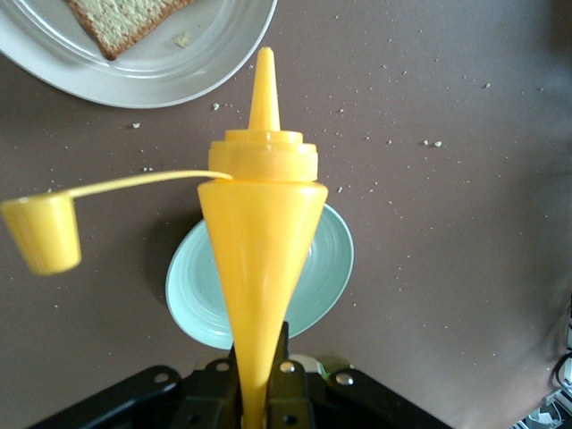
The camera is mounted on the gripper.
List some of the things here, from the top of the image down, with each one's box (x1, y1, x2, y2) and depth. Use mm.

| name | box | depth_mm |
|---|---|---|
| white plate | [0, 0, 277, 108] | 251 |
| light blue plate | [166, 205, 354, 349] | 352 |

